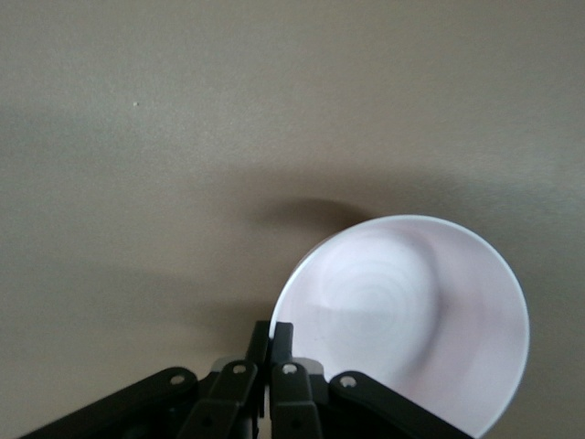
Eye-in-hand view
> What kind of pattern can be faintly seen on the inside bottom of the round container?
It has faint concentric rings.
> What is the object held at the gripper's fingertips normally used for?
It is a bowl, normally used for holding or serving food.
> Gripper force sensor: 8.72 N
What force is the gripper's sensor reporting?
The gripper's force sensor reads 8.72 N.
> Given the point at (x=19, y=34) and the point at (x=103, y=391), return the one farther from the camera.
the point at (x=103, y=391)
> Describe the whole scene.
A black two-fingered gripper reaches in from the bottom of the view, with its fingertips at the rim of a pale, whitish-pink bowl. The bowl appears empty and sits in front of a plain beige-grey surface with soft shadows on it.
